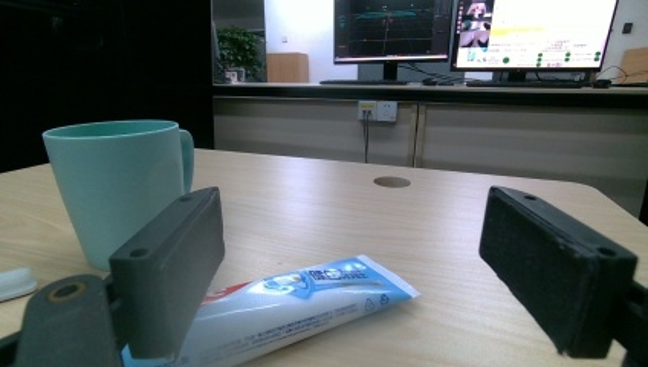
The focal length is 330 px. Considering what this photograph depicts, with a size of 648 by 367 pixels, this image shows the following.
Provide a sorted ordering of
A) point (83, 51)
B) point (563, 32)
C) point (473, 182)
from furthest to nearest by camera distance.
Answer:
1. point (563, 32)
2. point (83, 51)
3. point (473, 182)

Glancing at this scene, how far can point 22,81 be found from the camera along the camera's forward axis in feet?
3.560

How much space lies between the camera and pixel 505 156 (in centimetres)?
135.7

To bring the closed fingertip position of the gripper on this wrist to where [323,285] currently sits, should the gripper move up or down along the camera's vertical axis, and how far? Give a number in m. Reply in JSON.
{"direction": "down", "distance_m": 0.052}

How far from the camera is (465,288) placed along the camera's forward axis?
0.224 meters

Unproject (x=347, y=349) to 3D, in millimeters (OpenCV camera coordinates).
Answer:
(13, 87, 173)

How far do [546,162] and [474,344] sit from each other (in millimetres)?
1399

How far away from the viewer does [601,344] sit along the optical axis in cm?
6.5

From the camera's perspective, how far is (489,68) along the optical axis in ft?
5.002

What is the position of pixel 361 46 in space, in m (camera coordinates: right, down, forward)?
(0.201, -0.721, 1.753)

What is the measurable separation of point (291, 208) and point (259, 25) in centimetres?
294.2

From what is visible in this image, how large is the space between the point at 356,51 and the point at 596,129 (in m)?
1.119

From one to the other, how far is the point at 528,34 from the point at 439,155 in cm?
64.1

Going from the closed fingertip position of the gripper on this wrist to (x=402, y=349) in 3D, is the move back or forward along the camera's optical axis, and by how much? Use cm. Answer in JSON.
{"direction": "forward", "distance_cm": 6.1}

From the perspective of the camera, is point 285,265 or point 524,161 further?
point 524,161

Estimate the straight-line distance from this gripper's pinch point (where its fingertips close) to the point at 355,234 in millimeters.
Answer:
192

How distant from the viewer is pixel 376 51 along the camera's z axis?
5.677 feet

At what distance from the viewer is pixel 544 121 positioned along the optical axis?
4.150 ft

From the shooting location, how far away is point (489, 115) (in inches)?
52.23

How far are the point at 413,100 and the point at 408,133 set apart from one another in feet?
1.011

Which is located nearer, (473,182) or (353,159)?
(473,182)

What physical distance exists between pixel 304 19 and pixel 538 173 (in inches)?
82.87

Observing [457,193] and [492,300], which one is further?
[457,193]

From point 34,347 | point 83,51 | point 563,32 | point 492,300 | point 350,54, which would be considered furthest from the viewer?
point 350,54

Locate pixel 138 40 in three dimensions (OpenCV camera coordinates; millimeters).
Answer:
(-725, -558, 1291)

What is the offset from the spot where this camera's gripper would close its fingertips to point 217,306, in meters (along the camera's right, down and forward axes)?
(-0.060, 0.053, 0.048)

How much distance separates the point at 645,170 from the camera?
3.955ft
